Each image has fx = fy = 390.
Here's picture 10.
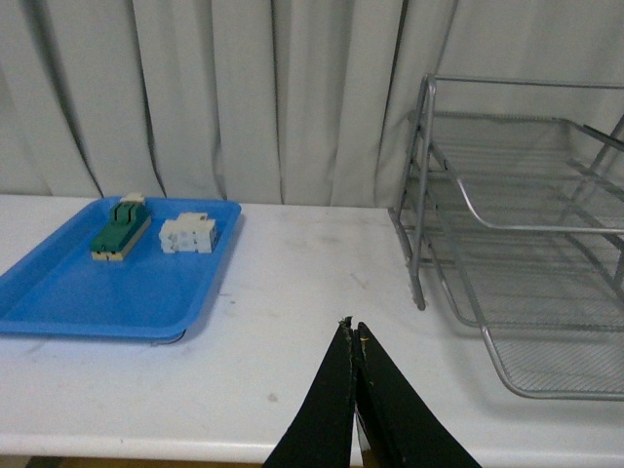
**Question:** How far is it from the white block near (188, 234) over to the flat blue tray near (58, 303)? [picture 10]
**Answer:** 0.188 m.

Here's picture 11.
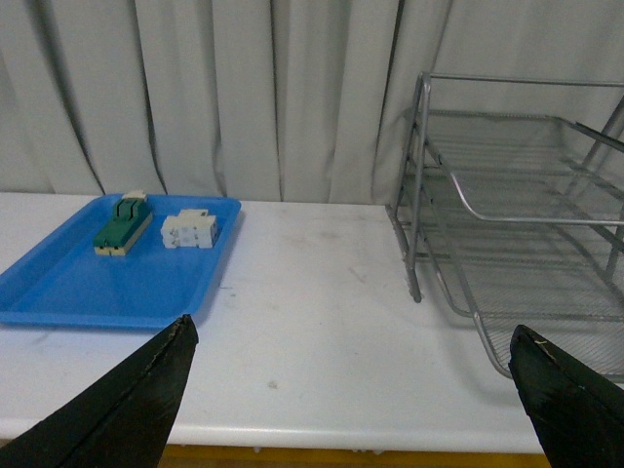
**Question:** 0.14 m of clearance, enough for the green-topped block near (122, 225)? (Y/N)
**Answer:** Y.

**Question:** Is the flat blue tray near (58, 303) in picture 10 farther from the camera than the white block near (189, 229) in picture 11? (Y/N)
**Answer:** N.

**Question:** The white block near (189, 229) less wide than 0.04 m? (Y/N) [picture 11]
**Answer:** N.

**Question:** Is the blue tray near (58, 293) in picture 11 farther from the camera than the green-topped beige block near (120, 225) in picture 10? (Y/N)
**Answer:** N.

